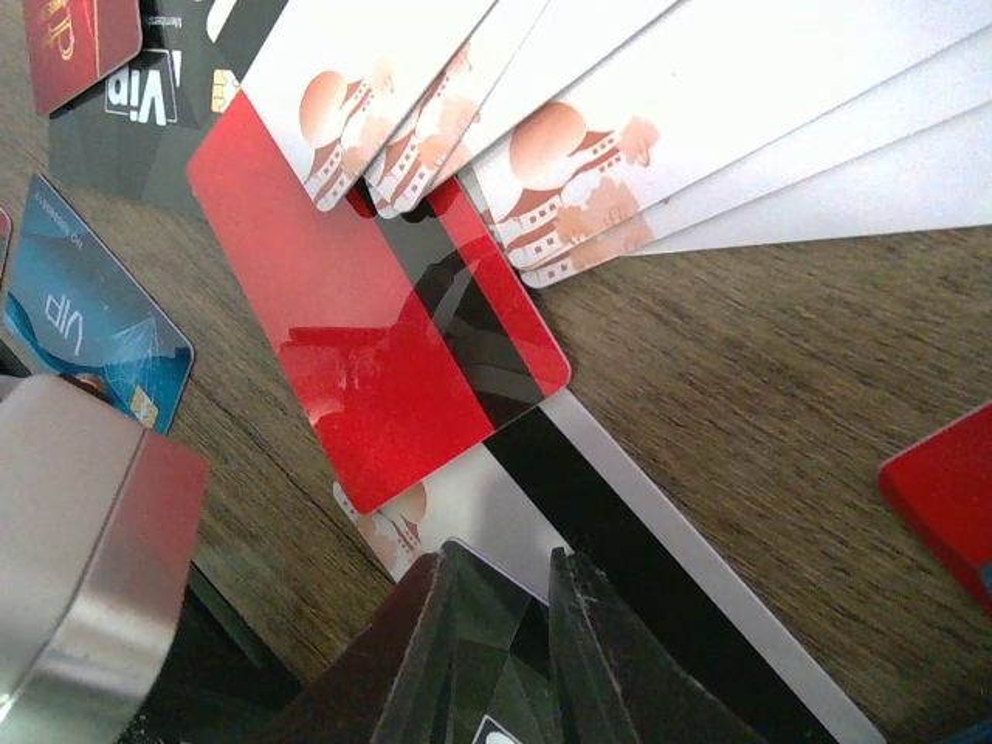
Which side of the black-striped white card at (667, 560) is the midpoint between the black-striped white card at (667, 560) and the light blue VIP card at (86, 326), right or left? left
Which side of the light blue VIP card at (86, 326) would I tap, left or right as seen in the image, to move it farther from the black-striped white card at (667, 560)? right
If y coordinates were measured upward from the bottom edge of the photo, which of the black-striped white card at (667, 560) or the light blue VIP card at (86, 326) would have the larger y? the light blue VIP card
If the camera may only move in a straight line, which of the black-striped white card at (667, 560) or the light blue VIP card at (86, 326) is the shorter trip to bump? the black-striped white card
